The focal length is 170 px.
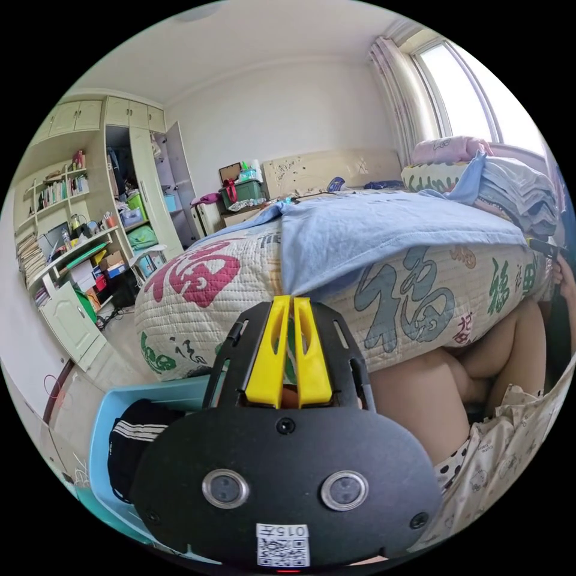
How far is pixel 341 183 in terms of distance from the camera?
323.9 centimetres

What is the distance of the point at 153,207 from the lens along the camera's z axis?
2.597 m

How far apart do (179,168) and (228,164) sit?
4.465 feet

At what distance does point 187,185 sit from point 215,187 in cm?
81.6

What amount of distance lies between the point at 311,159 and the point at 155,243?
389.0 cm

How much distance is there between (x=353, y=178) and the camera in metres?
3.255

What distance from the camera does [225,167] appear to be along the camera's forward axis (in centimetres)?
317.7

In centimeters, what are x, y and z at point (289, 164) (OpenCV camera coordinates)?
(-2.7, -297.0, 321.0)

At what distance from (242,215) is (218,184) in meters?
1.465

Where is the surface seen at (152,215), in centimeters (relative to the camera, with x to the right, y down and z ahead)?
(-291.0, -163.9, 258.9)

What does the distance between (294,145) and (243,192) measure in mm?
1686

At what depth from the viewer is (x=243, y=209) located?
3023 millimetres

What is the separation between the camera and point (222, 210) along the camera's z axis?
11.125ft

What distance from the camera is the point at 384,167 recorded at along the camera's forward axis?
3.067 meters

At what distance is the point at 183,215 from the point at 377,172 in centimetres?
511.3

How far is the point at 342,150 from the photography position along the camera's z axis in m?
2.985

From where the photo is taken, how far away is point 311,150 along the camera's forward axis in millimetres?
3041

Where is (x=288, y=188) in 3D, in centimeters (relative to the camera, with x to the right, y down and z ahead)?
(-5.4, -241.1, 343.3)
